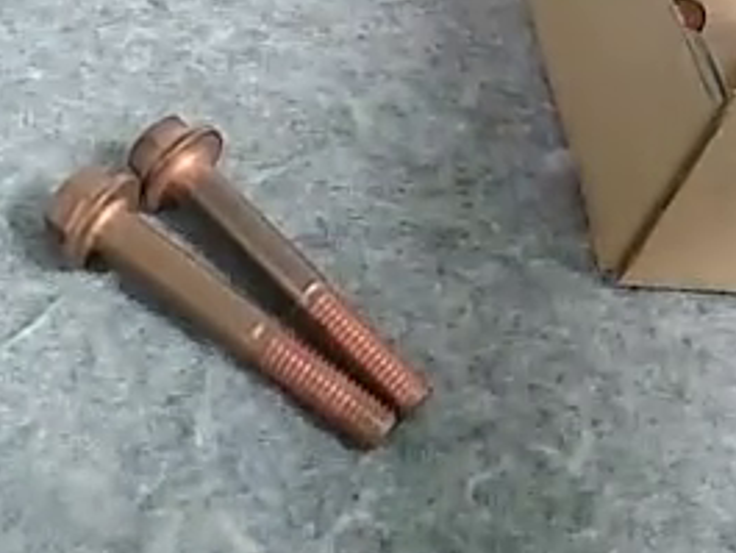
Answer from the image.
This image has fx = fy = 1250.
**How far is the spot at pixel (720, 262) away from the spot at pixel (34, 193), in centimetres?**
Roughly 14.1 centimetres.

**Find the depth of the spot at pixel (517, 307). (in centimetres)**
Roughly 26.1 centimetres.

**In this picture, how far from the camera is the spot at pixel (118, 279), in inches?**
Roughly 9.4 inches.

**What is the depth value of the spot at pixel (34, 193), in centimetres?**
Roughly 25.0 centimetres.

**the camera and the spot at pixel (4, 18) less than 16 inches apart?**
Yep.

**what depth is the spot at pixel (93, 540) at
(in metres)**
Roughly 0.202 metres.

